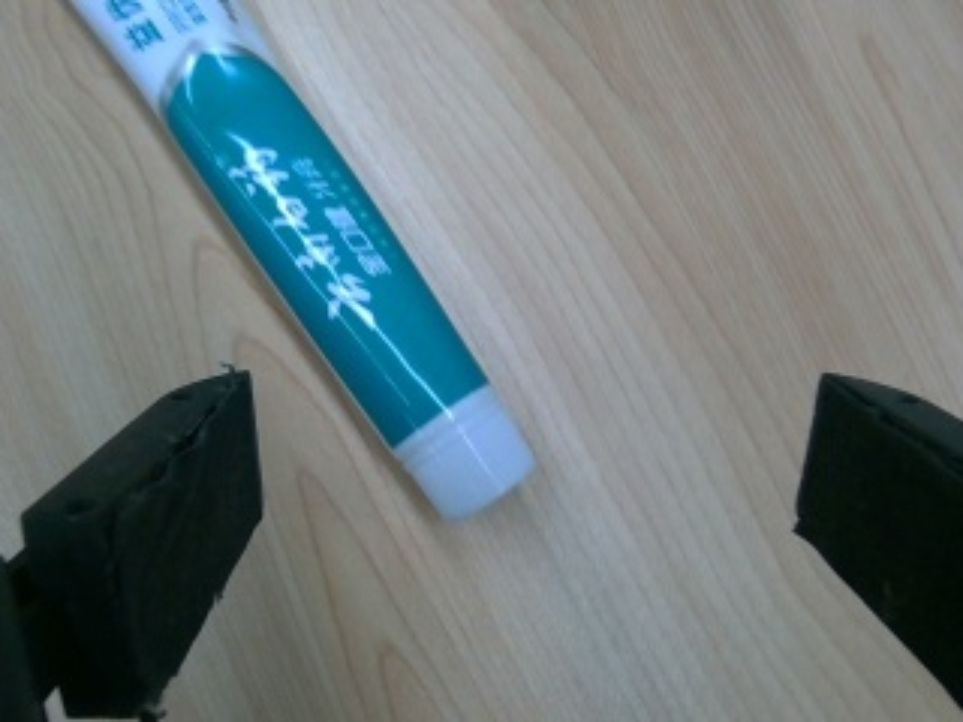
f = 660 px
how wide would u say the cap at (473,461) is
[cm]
I'd estimate 2.6 centimeters.
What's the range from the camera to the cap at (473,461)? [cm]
Estimated at 15.1 centimeters.
